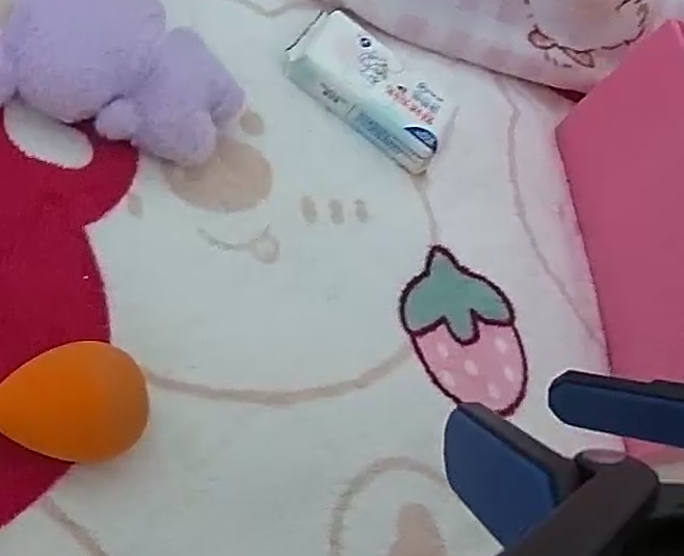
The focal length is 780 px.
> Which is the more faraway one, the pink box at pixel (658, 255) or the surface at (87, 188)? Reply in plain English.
Given the pink box at pixel (658, 255) and the surface at (87, 188), the farther one from the lens is the pink box at pixel (658, 255).
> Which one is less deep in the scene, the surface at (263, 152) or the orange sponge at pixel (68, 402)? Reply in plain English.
Between the surface at (263, 152) and the orange sponge at pixel (68, 402), the one more in the foreground is the orange sponge at pixel (68, 402).
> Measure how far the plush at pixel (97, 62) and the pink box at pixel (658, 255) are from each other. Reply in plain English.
In the real scene, the plush at pixel (97, 62) and the pink box at pixel (658, 255) are separated by 276 millimetres, point to point.
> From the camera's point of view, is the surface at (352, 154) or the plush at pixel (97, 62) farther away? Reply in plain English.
Seen from the camera, of the plush at pixel (97, 62) and the surface at (352, 154) the further one is the surface at (352, 154).
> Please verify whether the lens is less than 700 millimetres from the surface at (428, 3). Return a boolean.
true
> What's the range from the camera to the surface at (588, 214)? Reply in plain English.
Looking through the camera, the surface at (588, 214) is about 417 millimetres away.
